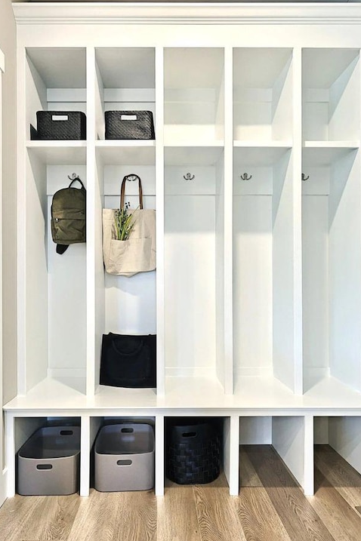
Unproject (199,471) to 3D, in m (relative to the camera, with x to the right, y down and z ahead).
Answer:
(0.10, 1.04, 2.48)

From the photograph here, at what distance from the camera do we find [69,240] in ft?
9.21

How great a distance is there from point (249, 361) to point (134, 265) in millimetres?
961

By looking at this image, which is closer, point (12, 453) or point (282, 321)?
point (12, 453)

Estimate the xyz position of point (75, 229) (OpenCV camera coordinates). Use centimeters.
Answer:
(-62, -24, 282)

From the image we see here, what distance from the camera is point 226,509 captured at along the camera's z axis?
7.27 feet

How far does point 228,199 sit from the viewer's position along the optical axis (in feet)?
8.48

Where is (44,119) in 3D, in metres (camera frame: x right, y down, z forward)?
(-0.75, -0.83, 2.63)

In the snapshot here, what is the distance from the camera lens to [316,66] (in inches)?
109

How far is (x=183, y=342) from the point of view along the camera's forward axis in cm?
306

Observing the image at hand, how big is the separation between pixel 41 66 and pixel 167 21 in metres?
0.78

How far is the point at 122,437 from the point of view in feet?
9.25

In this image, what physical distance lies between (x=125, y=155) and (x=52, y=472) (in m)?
1.73

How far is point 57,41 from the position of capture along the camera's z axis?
2546 millimetres

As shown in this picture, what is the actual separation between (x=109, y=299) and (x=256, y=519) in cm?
152

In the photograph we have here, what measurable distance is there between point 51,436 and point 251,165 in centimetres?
202

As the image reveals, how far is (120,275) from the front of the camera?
2962 millimetres

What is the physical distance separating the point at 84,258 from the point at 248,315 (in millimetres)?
1102

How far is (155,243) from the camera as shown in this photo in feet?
8.83
